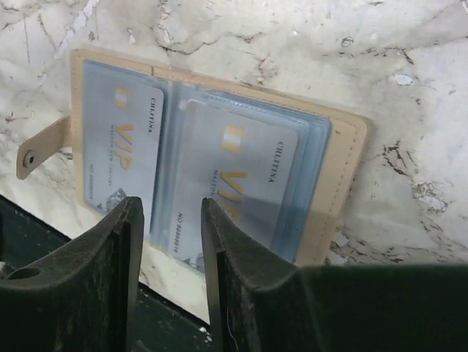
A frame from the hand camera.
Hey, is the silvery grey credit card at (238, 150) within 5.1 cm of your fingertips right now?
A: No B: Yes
B: Yes
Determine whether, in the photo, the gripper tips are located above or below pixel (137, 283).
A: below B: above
B: above
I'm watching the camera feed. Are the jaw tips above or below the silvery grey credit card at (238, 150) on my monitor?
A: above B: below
B: below
